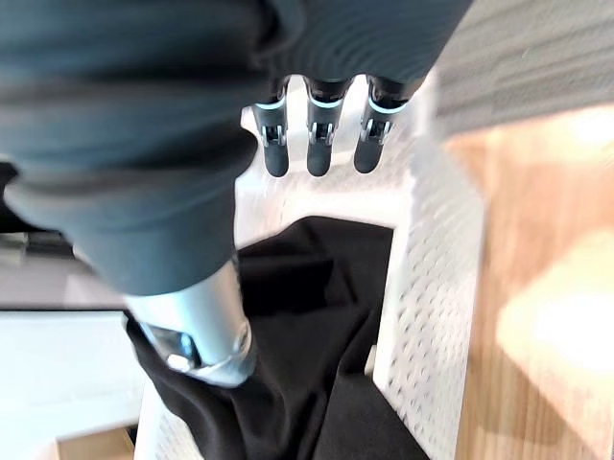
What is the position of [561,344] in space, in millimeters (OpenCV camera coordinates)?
(171, 67, 187)

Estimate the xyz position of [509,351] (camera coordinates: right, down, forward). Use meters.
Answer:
(0.150, 0.078, 0.205)

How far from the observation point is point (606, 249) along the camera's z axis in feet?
0.578

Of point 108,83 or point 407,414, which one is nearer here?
point 108,83

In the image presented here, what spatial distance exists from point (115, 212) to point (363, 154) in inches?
5.13

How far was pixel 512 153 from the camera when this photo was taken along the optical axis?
21.9cm

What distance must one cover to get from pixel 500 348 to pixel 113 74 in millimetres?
261

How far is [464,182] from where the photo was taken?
19.6 cm

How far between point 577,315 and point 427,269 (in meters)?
0.114

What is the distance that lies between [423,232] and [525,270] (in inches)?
4.25

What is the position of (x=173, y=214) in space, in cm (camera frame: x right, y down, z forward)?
(-2.9, -0.6, 6.6)

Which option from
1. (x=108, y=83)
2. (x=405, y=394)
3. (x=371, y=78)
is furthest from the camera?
(x=405, y=394)

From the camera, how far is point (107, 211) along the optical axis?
0.060 meters

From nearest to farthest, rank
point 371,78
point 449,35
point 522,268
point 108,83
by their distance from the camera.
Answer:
point 108,83
point 449,35
point 371,78
point 522,268

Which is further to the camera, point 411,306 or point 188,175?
point 411,306

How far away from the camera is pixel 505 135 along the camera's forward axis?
0.736ft

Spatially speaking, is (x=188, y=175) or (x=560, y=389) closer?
(x=188, y=175)

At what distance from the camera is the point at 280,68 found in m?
0.061

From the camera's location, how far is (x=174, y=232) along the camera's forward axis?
0.072 m

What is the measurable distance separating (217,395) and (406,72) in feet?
0.687

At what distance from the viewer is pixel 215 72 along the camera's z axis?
0.051m

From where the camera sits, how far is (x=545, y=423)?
0.187 metres
